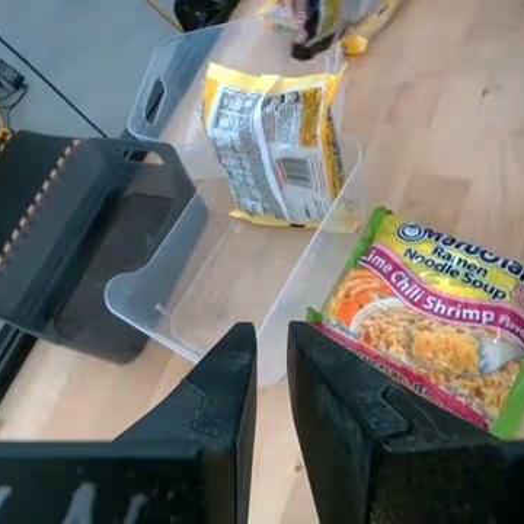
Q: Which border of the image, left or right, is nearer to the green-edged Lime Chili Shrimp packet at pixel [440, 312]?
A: Right.
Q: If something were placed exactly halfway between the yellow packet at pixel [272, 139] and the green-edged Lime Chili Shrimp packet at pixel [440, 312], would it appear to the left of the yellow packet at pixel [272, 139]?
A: No.
